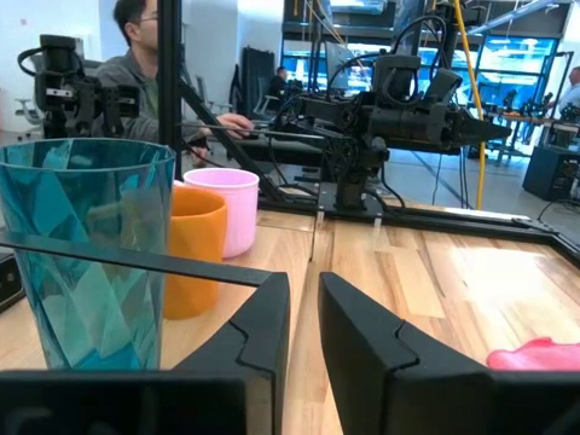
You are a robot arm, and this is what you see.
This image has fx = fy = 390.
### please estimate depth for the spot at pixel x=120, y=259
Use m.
0.137 m

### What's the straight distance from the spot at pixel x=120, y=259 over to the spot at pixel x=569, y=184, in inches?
209.7 in

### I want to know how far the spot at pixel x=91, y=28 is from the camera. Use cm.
492.6 cm

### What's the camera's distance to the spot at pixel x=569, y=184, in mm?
4427 mm

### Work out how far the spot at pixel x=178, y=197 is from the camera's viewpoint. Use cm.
36.7 cm

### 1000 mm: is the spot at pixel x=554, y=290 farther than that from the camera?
no

